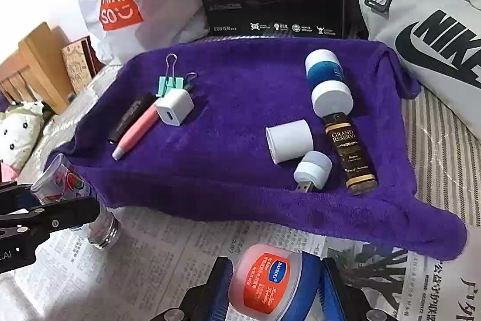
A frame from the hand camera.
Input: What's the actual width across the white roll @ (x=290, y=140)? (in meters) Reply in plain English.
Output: For the white roll @ (x=290, y=140), the width is 0.034 metres.
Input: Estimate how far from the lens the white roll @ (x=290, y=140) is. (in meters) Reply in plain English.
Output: The camera depth at the white roll @ (x=290, y=140) is 0.197 metres.
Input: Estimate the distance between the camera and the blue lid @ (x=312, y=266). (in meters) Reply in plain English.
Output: Looking through the camera, the blue lid @ (x=312, y=266) is about 0.110 metres away.
